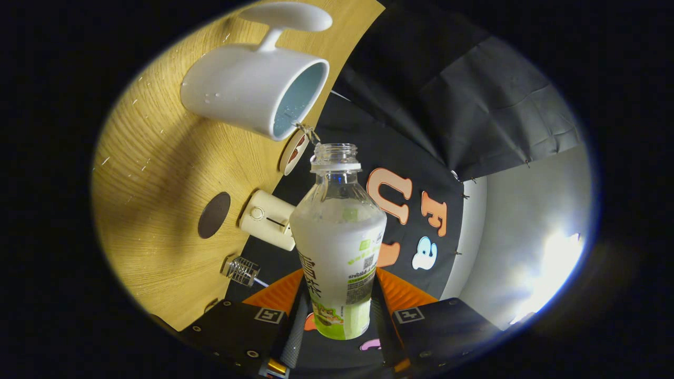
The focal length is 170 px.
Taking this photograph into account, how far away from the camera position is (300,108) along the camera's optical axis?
0.378 ft

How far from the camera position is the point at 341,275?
8.9 centimetres

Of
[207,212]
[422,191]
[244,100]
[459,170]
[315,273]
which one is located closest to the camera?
[244,100]

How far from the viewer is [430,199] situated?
1.060 m

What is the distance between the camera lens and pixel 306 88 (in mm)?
100

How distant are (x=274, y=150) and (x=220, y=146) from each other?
21.5 centimetres

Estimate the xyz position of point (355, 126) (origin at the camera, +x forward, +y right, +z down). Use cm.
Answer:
(93.6, 8.2, -46.8)

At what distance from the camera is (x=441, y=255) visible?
3.250 feet

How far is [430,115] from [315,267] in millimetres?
1175

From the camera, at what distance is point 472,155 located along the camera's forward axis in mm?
1084

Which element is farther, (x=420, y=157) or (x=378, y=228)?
(x=420, y=157)

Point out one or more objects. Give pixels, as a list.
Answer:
- bench (158, 173)

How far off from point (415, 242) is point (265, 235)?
80.8 centimetres

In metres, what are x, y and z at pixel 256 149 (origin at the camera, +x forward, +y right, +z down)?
(0.267, -0.148, -0.093)

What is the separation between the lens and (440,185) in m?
1.180

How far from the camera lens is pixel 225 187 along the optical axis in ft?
0.744

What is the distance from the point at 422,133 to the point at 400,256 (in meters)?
0.932

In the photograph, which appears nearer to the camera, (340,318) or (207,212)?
(340,318)
